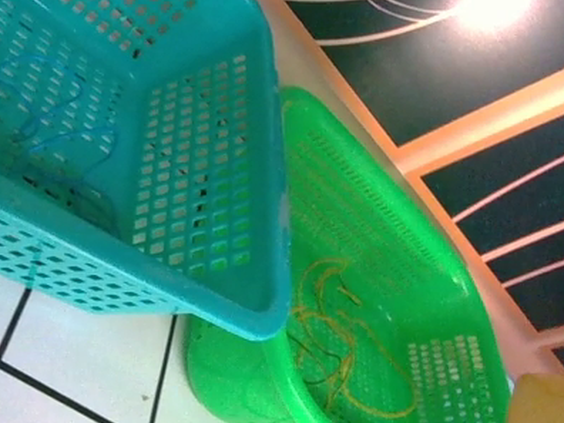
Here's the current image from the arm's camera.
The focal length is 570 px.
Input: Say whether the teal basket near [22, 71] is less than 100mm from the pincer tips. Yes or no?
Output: no
